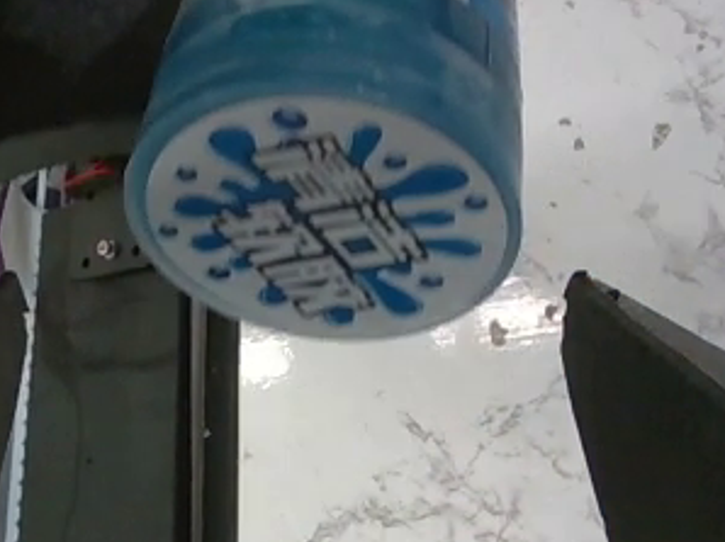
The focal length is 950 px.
What's the camera's distance to the spot at (227, 356) in millimeters? Tell me briefly. Answer: 483 mm, roughly.
what is distance of the spot at (431, 108) to the camera
Answer in millimeters. Tell me briefly. Answer: Looks like 114 mm.
What's the distance to the spot at (276, 74) from the camera position in millimeters? Answer in a sentence. Answer: The camera is 112 mm from the spot at (276, 74).
Which one is less deep in the scene, the spot at (278, 195) or the spot at (514, 309)? Tell me briefly. Answer: The spot at (278, 195), by the look of it.
Depth to the spot at (113, 480), please. Answer in millimeters. Answer in a sentence. Answer: It's about 498 mm away.
camera to the spot at (307, 348) distance pls
Answer in millimeters. Tell me briefly. Answer: Estimated at 455 mm.
